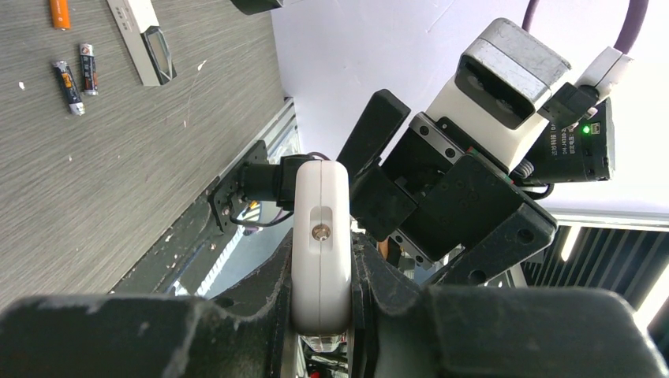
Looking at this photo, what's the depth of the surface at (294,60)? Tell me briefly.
The surface at (294,60) is at a depth of 29.4 inches.
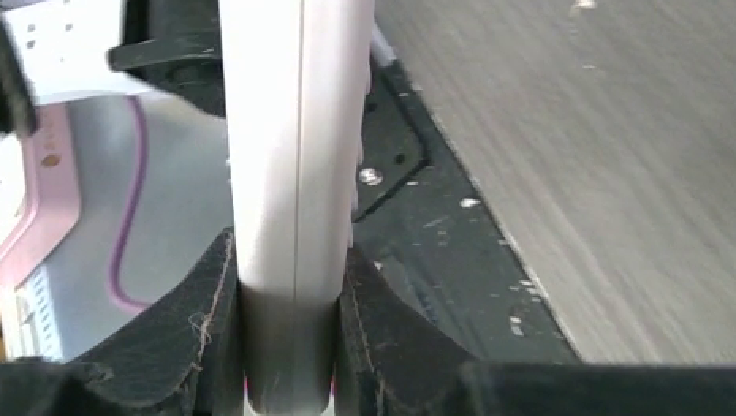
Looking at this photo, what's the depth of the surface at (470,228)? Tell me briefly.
The surface at (470,228) is at a depth of 14.4 inches.
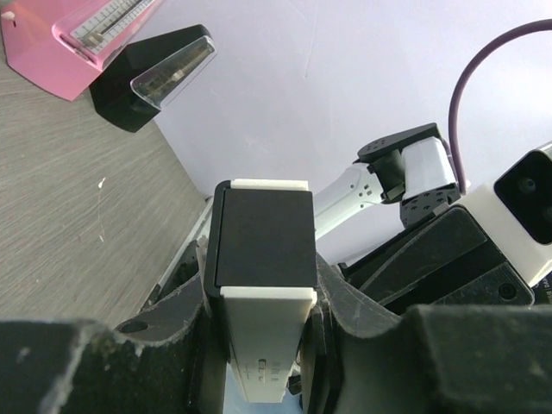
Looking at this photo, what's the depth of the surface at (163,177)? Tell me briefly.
The surface at (163,177) is at a depth of 26.6 inches.
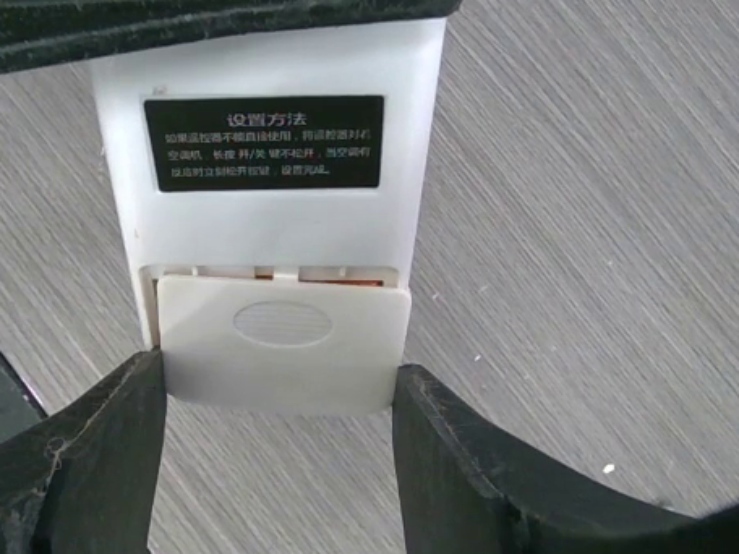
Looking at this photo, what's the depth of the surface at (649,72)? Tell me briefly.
The surface at (649,72) is at a depth of 14.1 inches.
